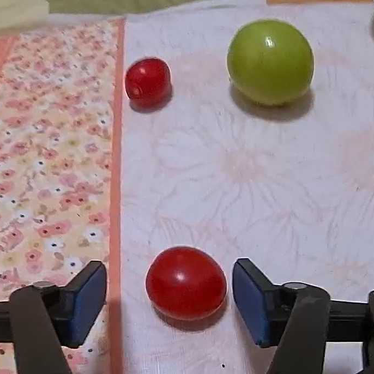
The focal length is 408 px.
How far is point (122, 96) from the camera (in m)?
0.28
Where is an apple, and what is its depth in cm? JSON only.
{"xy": [270, 61], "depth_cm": 22.7}
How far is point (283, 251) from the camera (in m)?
0.19
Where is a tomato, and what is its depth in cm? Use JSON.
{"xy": [186, 282], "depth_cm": 15.9}
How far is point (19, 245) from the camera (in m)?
0.21
